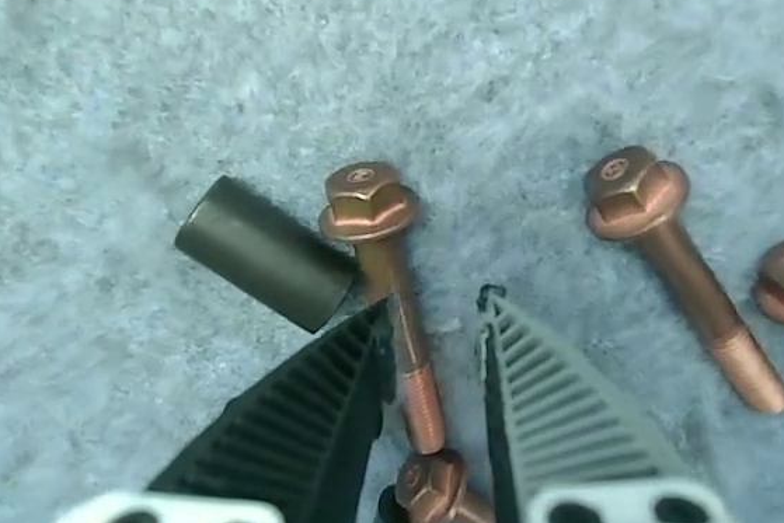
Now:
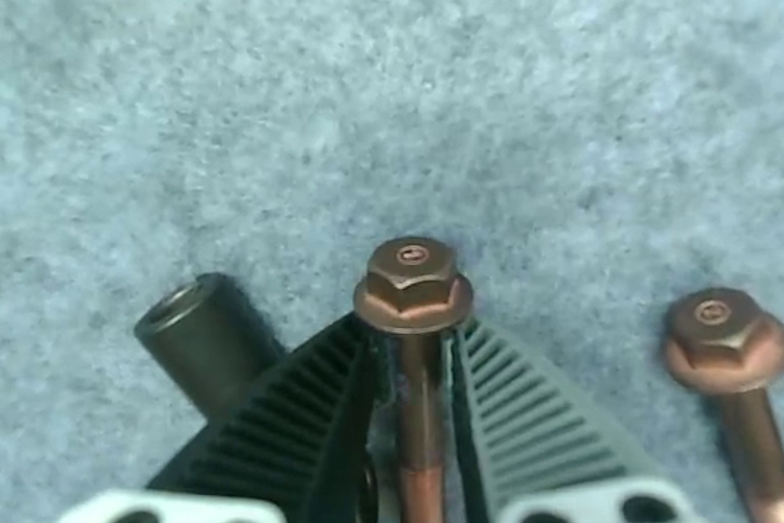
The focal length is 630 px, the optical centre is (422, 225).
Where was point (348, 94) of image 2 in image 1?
[260, 44]
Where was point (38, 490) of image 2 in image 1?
[94, 446]
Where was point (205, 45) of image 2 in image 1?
[135, 28]
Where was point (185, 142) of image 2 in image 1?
[139, 114]
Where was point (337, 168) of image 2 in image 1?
[267, 110]
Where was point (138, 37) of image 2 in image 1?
[81, 33]
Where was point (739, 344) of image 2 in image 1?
[635, 188]
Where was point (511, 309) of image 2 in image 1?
[448, 206]
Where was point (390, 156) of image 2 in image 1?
[309, 89]
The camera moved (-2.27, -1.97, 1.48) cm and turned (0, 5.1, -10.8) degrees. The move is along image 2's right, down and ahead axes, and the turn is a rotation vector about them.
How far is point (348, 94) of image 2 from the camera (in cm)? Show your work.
Match in image 1: (260, 44)
Lens distortion: small
With the camera's turn undone = (260, 44) rotated by (0, -5.1, 10.8) degrees = (237, 6)
Shift in x = 237 - 348 = -111 px
Pixels from centre = 237 - 422 = -185 px
Depth = (focal length * move right - pixels from centre * move ahead) / shift = (630 * (-2.27) - (-185) * 1.48) / (-111) = (-1430.1 - (-273.8)) / (-111) = -1156.3 / (-111) = 10.4 cm
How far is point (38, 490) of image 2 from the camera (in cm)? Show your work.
Match in image 1: (94, 446)
Lens distortion: small
With the camera's turn undone = (94, 446) rotated by (0, -5.1, 10.8) degrees = (-19, 384)
Shift in y = 384 - 490 = -106 px
Pixels from centre = 384 - 225 = 159 px
Depth = (focal length * move down - pixels from centre * move ahead) / shift = (630 * (-1.97) - 159 * 1.48) / (-106) = (-1241.1 - 235.32) / (-106) = -1476.42 / (-106) = 13.9 cm
